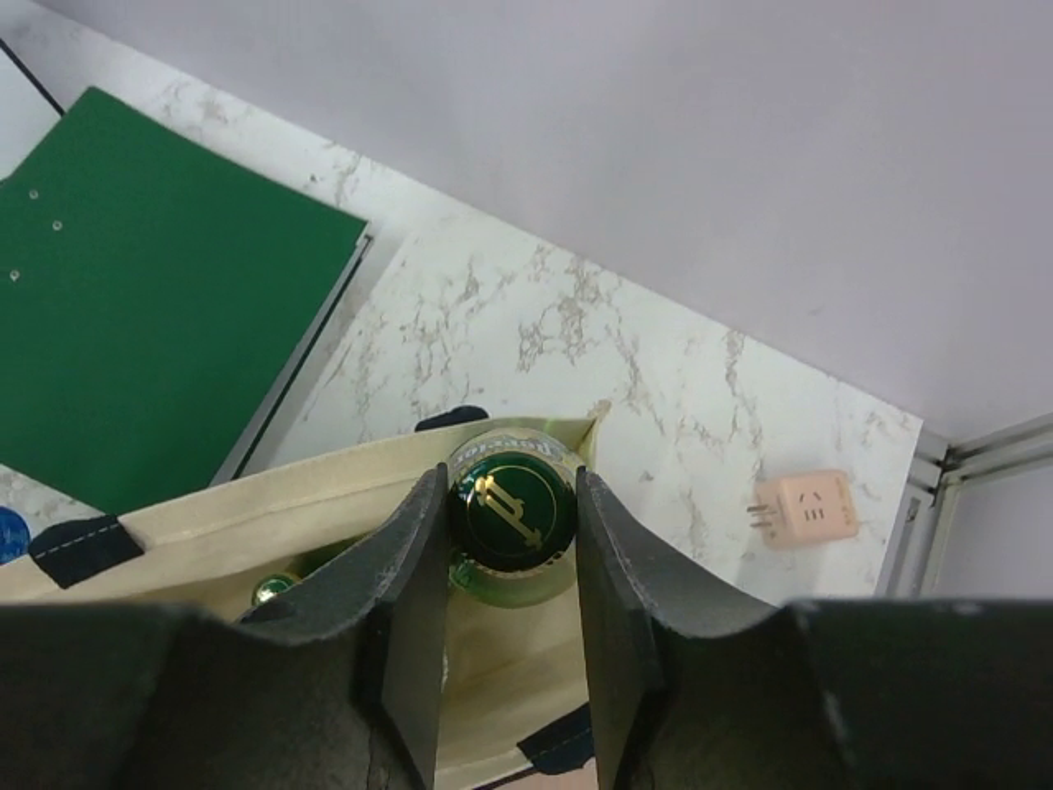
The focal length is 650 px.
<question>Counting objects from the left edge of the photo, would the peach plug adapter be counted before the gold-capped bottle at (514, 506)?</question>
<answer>no</answer>
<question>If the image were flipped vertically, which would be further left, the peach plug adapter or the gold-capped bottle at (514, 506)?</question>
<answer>the gold-capped bottle</answer>
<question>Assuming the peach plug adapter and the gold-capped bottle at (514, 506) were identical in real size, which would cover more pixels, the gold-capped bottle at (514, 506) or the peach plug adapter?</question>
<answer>the gold-capped bottle</answer>
